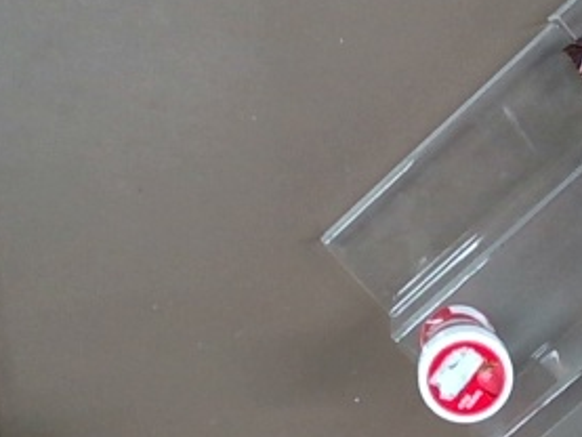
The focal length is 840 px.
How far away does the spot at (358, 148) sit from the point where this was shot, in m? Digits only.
0.613

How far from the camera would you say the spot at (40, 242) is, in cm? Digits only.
65.7

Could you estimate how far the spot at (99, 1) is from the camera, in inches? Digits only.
24.7

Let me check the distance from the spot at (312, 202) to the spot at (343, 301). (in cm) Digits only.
7.8

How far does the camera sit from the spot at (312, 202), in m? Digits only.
0.622

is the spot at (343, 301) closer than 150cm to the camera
Yes

